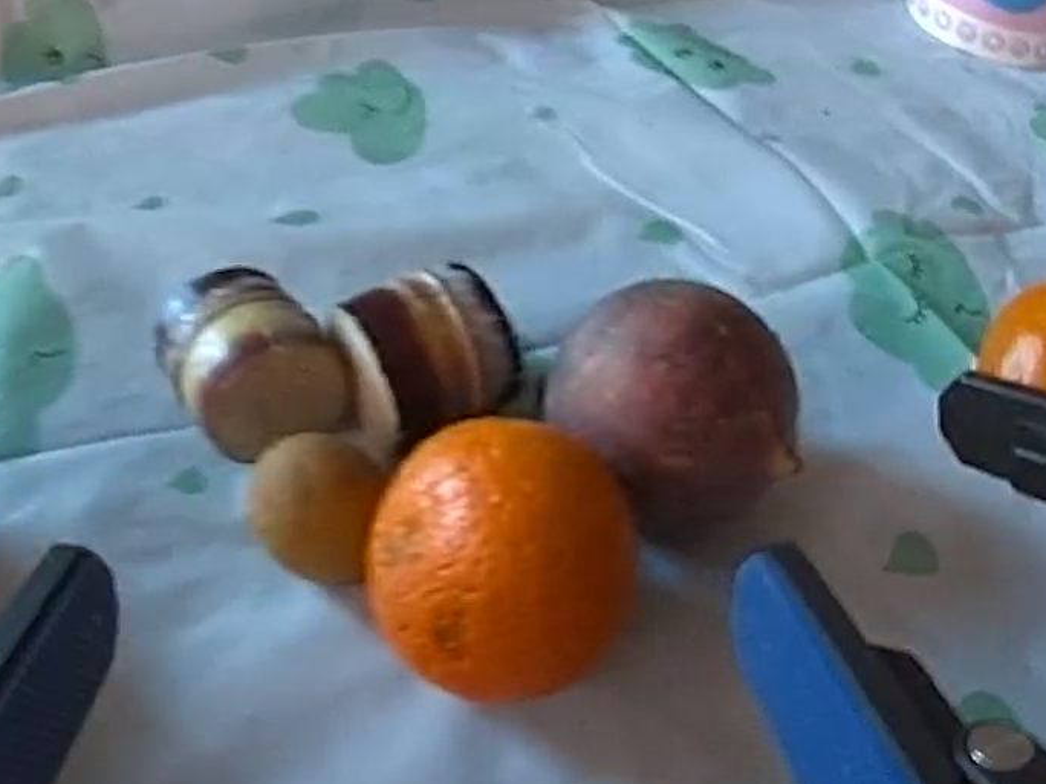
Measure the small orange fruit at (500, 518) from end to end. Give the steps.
Physical size ≈ 4.5 cm
Edge pixels: (500, 417), (500, 700)
Apparent size = 700 - 417 = 283 px
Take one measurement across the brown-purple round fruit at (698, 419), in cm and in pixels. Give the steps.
Physical size ≈ 4.5 cm
Edge pixels: (597, 305), (764, 494)
Apparent size = √((764 - 597)² + (494 - 305)²) = 252 px
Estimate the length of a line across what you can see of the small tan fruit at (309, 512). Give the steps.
Physical size ≈ 2.6 cm
Edge pixels: (295, 574), (328, 436)
Apparent size = √((328 - 295)² + (574 - 436)²) = 142 px
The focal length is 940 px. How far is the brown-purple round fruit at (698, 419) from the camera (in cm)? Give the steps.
Distance from the camera = focal length · physical size / apparent size = 940 · 4.5 / 252 = 16.8 cm
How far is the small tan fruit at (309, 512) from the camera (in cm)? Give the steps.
Distance from the camera = focal length · physical size / apparent size = 940 · 2.6 / 142 = 17.2 cm
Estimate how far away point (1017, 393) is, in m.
0.139
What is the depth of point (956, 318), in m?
0.219
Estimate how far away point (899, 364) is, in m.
0.208
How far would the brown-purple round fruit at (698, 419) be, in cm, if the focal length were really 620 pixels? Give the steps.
Distance from the camera = focal length · physical size / apparent size = 620 · 4.5 / 252 = 11.1 cm
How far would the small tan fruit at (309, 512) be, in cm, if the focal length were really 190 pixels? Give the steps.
Distance from the camera = focal length · physical size / apparent size = 190 · 2.6 / 142 = 3.5 cm
